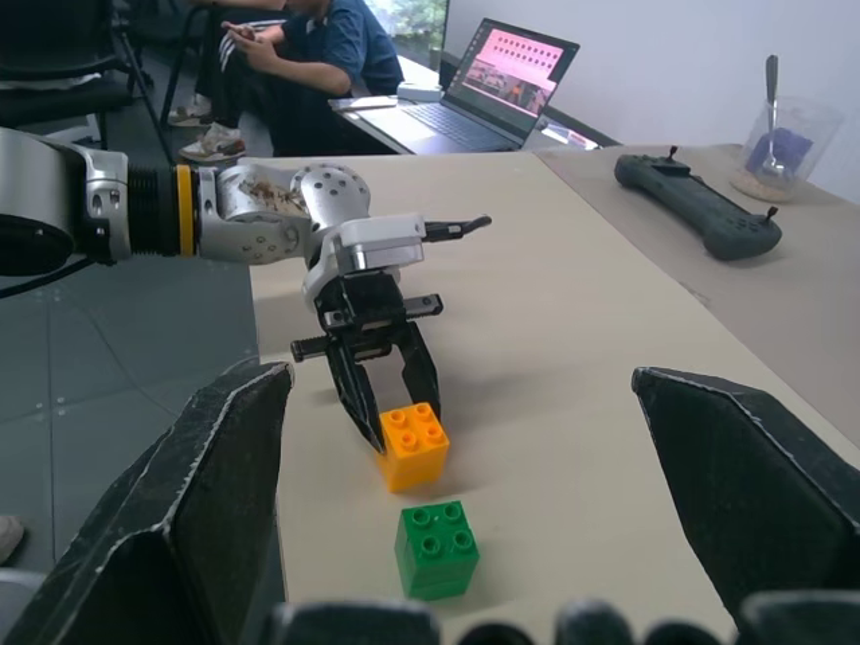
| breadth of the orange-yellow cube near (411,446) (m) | 0.041 |
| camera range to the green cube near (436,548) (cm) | 23.5 |
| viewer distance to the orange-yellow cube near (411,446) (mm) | 281 |
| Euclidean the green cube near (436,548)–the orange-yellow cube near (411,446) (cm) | 5.9 |
